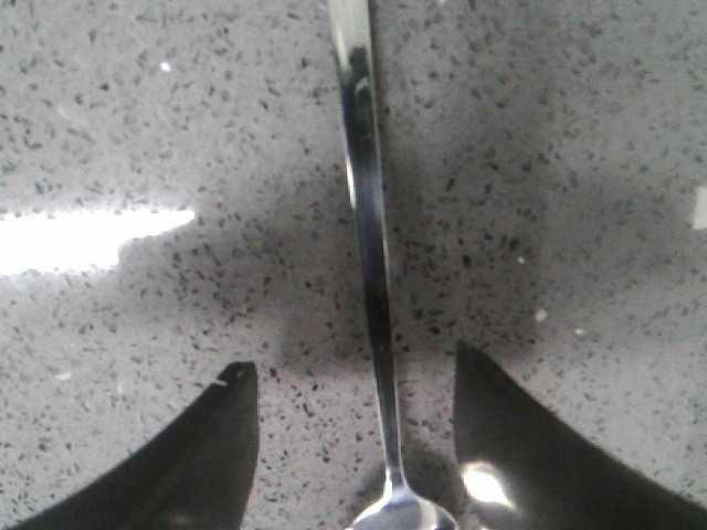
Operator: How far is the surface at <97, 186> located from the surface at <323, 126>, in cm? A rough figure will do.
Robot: 5 centimetres
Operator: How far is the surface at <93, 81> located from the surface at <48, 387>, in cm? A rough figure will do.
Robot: 8 centimetres
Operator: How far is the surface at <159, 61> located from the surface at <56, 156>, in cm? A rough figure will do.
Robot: 3 centimetres
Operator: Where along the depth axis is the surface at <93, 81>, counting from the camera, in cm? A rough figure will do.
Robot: 12 centimetres
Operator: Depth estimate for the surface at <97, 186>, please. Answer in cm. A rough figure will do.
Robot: 13 centimetres
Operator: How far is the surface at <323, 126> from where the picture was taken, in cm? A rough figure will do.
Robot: 13 centimetres
